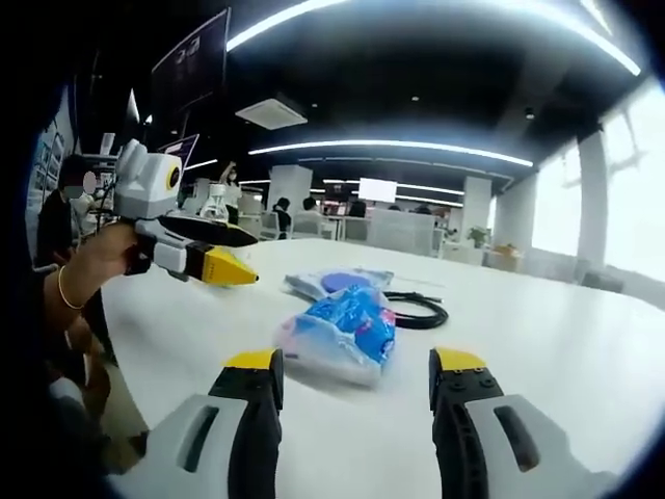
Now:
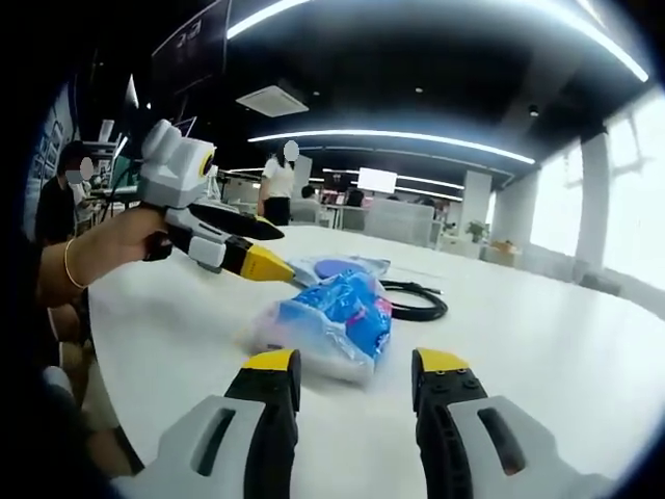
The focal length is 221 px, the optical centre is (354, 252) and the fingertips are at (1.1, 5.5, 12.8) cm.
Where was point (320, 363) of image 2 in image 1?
[334, 368]
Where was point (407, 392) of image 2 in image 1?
[423, 392]
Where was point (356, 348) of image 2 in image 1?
[365, 355]
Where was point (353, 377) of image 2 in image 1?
[363, 381]
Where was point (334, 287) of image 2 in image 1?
[343, 302]
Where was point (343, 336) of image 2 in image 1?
[352, 344]
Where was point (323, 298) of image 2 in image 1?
[334, 312]
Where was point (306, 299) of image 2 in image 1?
[319, 313]
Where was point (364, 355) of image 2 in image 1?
[372, 360]
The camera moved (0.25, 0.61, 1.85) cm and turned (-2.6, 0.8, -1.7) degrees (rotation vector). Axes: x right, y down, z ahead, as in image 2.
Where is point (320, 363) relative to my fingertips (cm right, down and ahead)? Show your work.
Same point in image 1: (334, 368)
Lens distortion: small
Corrected for the turn = (334, 368) rotated by (2.6, -0.8, 1.7) degrees = (328, 355)
Shift in x = 328 − 320 = 8 px, too small to triangulate
Estimated depth ≈ 13.6 cm
Right of the camera ≈ -2.3 cm
Down from the camera ≈ 7.5 cm
Offset = (right, down, depth) − fingertips = (-2.3, 7.5, 13.6) − (1.1, 5.5, 12.8) = (-3.4, 2.0, 0.8) cm
Between the fingers? no
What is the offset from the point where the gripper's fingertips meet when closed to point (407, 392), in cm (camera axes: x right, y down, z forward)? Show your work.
Same point in image 1: (423, 392)
Lens distortion: too large to triangulate
Estimated depth ≈ 13.9 cm
Right of the camera ≈ 4.0 cm
Down from the camera ≈ 10.5 cm
Offset = (right, down, depth) − fingertips = (4.0, 10.5, 13.9) − (1.1, 5.5, 12.8) = (2.9, 5.0, 1.1) cm
Between the fingers? no
